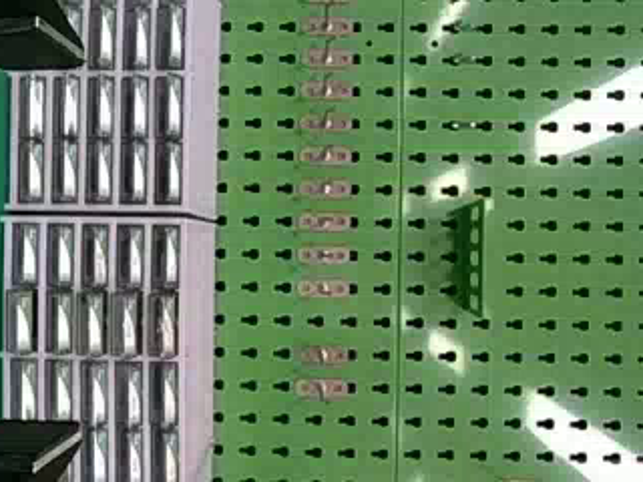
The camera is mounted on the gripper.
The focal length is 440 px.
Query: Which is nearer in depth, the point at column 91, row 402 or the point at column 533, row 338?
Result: the point at column 91, row 402
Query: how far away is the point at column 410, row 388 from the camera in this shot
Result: approx. 66.8 centimeters
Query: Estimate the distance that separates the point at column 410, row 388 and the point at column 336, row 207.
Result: approx. 29.9 centimeters
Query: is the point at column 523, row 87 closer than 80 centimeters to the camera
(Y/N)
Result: Y
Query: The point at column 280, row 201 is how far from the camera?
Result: approx. 65.6 centimeters
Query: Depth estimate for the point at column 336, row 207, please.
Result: approx. 65.6 centimeters
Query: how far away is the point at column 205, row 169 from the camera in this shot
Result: approx. 58.7 centimeters
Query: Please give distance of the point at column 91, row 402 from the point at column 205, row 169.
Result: approx. 32.1 centimeters
